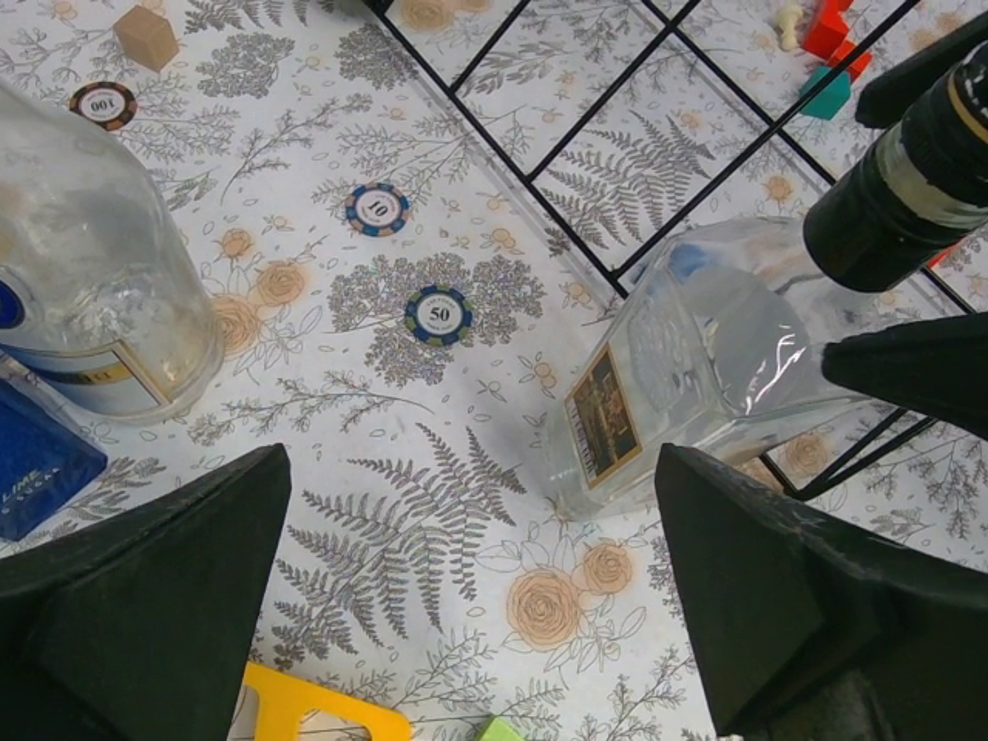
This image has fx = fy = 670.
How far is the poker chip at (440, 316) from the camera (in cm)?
40.6
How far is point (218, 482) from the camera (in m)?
0.11
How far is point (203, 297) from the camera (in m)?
0.32
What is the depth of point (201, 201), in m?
0.41
